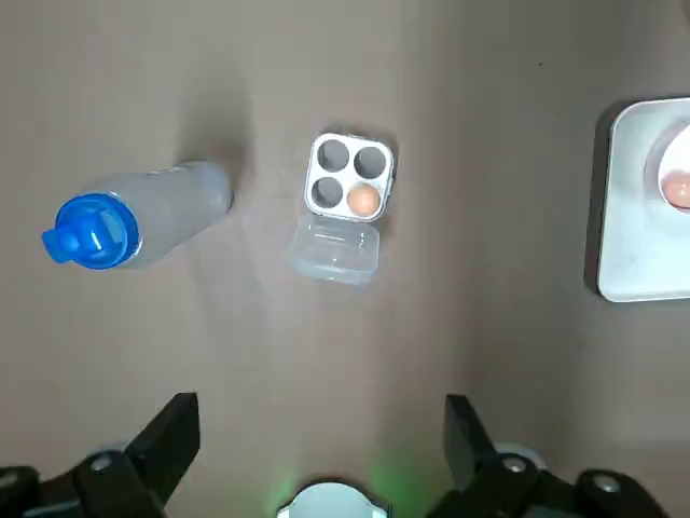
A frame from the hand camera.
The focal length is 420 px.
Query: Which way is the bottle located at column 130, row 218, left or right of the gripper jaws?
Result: Left.
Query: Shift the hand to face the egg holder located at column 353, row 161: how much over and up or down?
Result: 0.9 cm to the right, 13.3 cm up.
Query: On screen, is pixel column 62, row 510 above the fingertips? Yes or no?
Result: No.
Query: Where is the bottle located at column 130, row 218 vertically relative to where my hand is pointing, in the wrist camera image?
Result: 6.4 cm up.
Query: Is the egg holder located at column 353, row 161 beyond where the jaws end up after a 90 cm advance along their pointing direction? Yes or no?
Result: No.
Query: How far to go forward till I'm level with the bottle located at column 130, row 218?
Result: Approximately 20.4 cm.
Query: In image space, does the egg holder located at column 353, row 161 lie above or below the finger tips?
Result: Above.
